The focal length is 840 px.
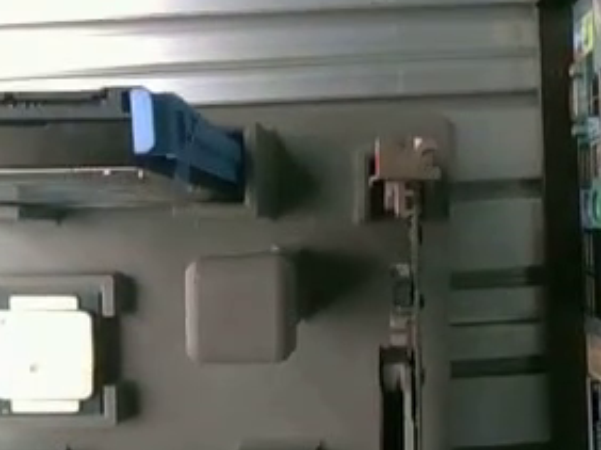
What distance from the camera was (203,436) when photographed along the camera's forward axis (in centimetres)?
37.9

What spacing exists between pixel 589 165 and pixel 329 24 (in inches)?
5.20

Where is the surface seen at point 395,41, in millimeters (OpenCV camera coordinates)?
(43, -82, 378)

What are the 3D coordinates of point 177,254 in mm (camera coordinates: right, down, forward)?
(-53, 13, 380)

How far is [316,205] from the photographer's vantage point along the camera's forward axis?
37.6 cm

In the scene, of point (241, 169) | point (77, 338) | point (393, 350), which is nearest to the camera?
point (393, 350)

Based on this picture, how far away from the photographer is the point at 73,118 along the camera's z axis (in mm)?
231

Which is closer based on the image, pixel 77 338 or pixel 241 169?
pixel 241 169

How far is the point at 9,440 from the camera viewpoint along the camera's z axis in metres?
0.385

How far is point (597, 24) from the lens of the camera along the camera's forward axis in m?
0.312

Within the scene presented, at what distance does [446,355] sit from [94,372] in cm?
15.2

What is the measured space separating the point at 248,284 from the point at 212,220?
146mm

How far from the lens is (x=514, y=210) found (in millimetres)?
370

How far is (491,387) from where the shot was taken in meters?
0.370

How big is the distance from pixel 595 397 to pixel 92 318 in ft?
0.714

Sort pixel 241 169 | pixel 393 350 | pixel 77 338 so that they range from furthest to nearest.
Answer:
pixel 77 338 → pixel 241 169 → pixel 393 350

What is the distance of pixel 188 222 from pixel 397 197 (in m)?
0.118

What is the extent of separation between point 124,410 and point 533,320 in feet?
0.611

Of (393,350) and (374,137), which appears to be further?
(374,137)

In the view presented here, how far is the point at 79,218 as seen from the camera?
384 mm

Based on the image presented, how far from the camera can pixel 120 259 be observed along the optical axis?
0.383 metres

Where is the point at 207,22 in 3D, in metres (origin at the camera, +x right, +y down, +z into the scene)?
(-0.040, -0.090, 0.387)

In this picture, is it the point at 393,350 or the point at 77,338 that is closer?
the point at 393,350
